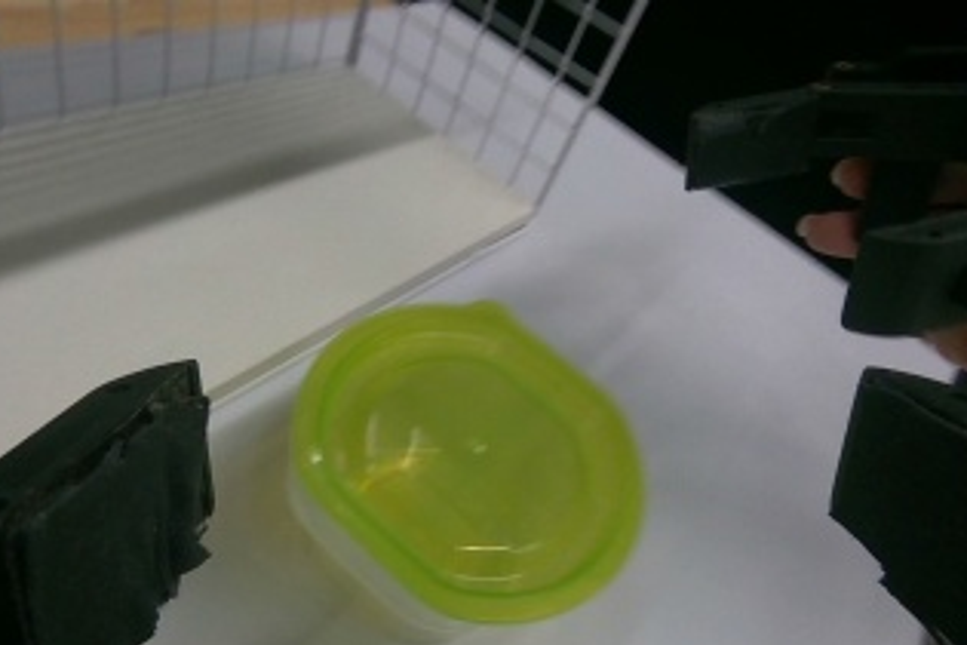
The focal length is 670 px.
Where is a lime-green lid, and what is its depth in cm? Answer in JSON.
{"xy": [468, 462], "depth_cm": 19.4}
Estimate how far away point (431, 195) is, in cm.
35.0
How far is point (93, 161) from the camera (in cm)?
27.8
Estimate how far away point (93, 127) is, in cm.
29.1
